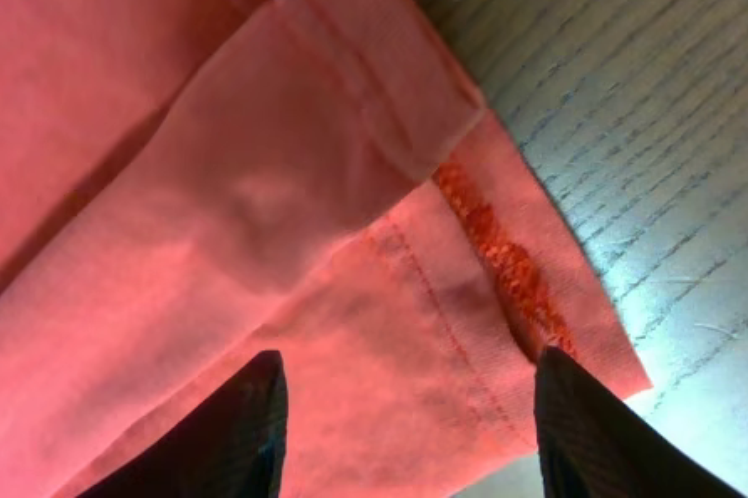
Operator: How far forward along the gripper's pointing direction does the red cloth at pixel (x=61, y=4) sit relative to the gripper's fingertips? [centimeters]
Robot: Still 3.3 cm.
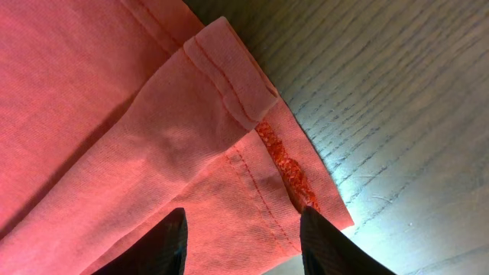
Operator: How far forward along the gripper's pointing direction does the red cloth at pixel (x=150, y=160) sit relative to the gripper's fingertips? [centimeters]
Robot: Still 2.5 cm.
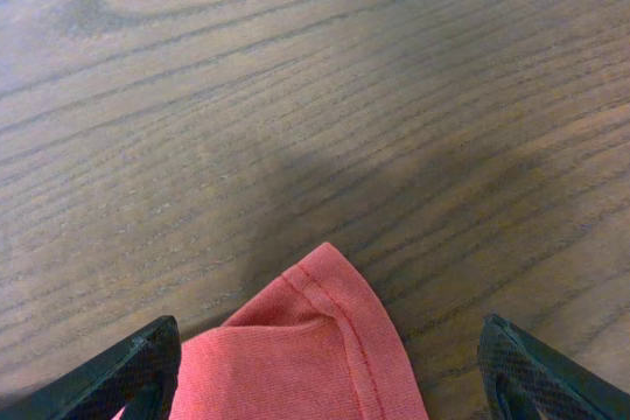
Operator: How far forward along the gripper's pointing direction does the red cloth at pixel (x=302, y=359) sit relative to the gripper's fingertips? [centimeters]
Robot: Still 1.7 cm.
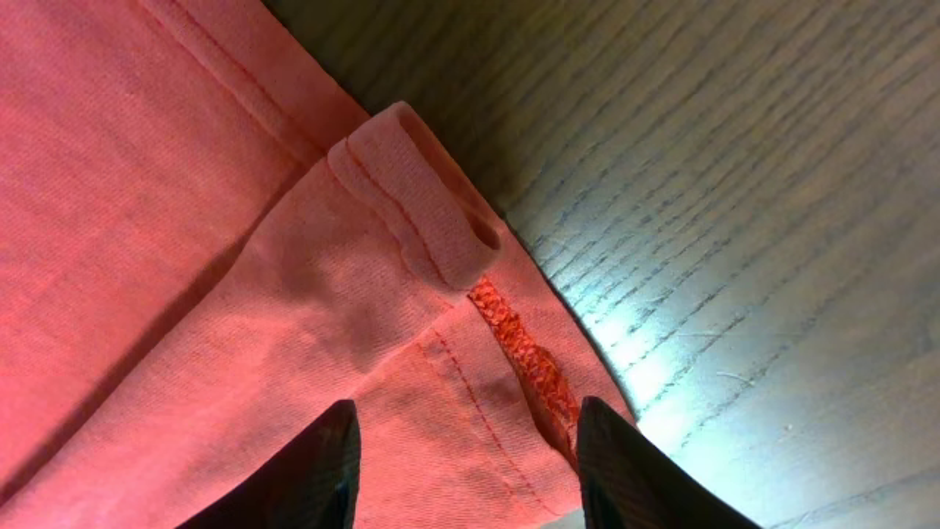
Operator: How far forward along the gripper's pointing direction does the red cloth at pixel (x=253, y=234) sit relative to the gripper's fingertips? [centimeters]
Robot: Still 3.1 cm.
